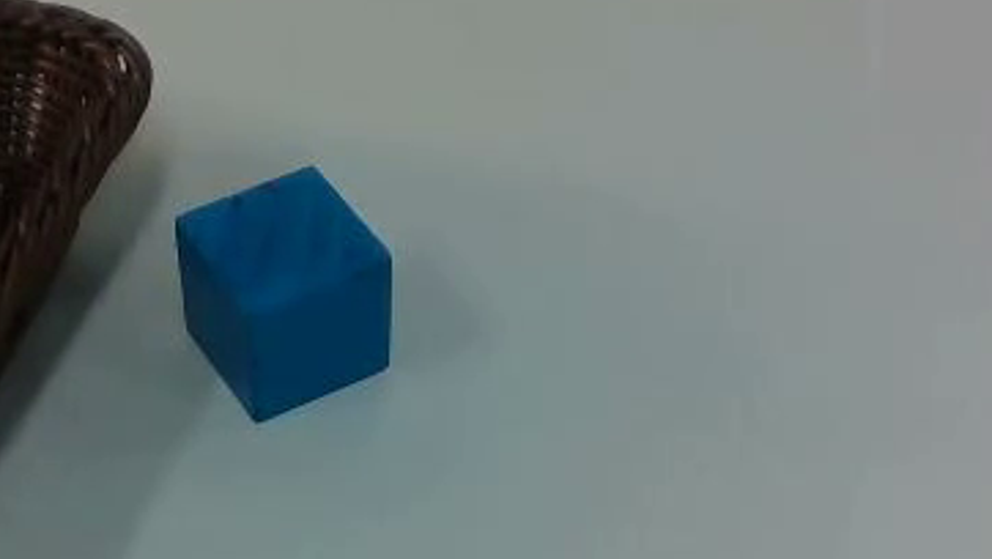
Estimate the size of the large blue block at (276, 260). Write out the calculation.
Actual size ≈ 6.5 cm
Edges: (247, 190), (330, 390)
Size in pixels = √((330 − 247)² + (390 − 190)²) = 217 px
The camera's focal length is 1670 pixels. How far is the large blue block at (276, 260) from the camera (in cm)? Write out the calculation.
Distance from the camera = focal length × actual size ÷ size in pixels = 1670 × 6.5 ÷ 217 = 50.0 cm
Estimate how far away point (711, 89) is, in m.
0.612
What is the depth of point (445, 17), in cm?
64.4
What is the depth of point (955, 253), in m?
0.552
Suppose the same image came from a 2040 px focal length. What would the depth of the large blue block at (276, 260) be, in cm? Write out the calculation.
Distance from the camera = focal length × actual size ÷ size in pixels = 2040 × 6.5 ÷ 217 = 61.1 cm
